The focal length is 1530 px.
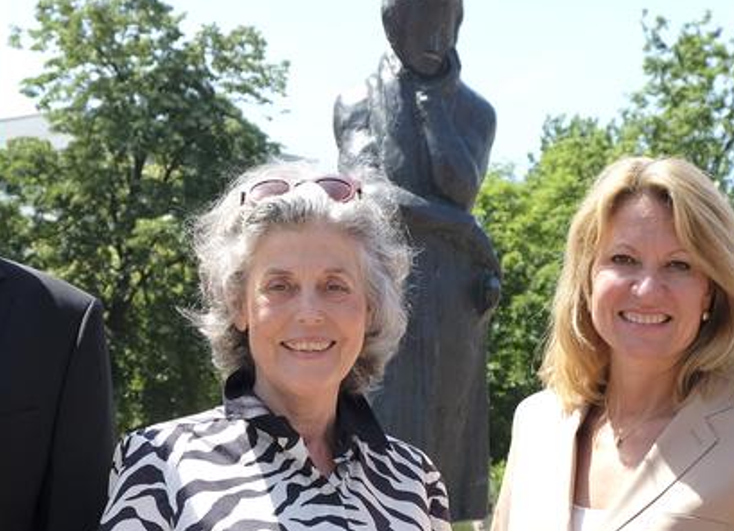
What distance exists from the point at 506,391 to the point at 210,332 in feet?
117

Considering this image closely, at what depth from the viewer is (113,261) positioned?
28238 millimetres

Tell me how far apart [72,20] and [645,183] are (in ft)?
87.7

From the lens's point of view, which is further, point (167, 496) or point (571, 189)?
point (571, 189)

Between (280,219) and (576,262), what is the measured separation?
2.47ft

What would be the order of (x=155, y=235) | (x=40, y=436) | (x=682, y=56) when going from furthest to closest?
(x=682, y=56) > (x=155, y=235) > (x=40, y=436)

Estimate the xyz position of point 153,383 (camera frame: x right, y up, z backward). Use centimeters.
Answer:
(-392, -216, -2837)

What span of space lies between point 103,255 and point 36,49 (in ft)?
13.9

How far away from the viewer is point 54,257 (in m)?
28.1

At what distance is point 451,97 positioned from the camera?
22.5ft

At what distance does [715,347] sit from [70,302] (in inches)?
53.1

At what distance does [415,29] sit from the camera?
22.4 feet

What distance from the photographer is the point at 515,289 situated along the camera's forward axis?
3805cm

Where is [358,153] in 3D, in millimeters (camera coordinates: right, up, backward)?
(-39, 506, -6903)

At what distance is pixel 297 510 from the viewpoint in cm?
264

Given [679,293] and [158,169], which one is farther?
[158,169]

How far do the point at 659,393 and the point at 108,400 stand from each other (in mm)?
1163

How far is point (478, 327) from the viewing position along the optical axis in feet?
23.2

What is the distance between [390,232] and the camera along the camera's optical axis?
2962mm

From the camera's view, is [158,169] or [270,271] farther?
[158,169]

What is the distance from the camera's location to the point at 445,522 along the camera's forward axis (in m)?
2.91

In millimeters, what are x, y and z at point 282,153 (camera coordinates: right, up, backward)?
(-1571, 2100, -28774)

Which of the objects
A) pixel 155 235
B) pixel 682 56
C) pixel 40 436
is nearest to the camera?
pixel 40 436
